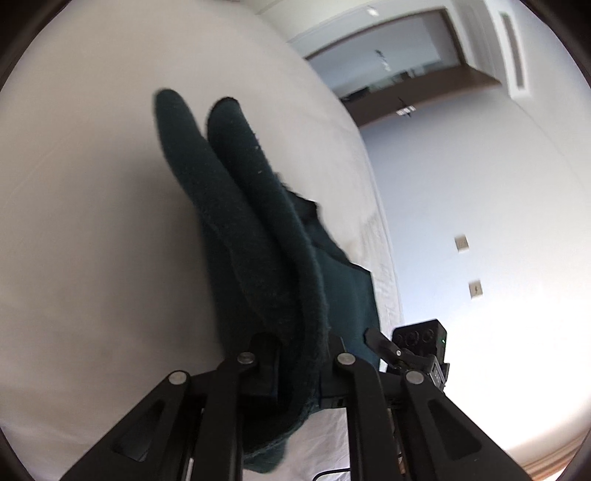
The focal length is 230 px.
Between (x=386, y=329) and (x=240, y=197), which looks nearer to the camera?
(x=240, y=197)

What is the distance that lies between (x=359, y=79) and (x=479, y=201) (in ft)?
8.357

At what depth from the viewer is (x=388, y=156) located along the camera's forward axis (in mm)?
1616

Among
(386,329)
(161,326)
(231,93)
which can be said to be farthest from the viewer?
(386,329)

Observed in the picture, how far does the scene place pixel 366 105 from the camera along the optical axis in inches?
67.56

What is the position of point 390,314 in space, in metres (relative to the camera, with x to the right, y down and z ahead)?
(0.267, 0.165, 0.581)

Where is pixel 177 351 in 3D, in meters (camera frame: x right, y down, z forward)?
(-0.087, 0.071, 0.142)

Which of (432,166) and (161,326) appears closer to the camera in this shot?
(161,326)

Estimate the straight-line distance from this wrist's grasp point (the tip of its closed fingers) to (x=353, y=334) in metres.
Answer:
0.223

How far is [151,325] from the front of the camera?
0.133m

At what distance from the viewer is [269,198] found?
85 mm

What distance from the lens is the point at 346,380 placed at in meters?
0.072

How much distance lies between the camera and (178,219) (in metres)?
0.177

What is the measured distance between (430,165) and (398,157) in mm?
280

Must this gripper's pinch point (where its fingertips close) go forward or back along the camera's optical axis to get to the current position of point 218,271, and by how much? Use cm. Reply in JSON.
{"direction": "forward", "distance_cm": 6.2}

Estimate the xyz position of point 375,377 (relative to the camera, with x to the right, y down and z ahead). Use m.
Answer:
(0.028, 0.042, 0.066)

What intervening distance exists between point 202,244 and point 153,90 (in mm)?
206

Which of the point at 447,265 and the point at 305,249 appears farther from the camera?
the point at 447,265

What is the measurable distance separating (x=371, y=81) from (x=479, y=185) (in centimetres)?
247.4

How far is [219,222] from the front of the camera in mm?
81

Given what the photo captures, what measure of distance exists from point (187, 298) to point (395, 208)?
5.242ft

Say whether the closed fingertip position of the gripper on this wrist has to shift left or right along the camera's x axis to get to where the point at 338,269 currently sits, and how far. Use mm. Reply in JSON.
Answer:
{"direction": "right", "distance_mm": 68}

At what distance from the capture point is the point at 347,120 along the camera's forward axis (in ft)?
3.347

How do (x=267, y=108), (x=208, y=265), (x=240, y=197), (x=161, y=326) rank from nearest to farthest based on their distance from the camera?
(x=240, y=197), (x=161, y=326), (x=208, y=265), (x=267, y=108)

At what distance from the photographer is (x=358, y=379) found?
0.218ft

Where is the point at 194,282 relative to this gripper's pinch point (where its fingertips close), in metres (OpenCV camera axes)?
(-0.083, -0.012, 0.044)

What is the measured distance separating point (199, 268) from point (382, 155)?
73.52 inches
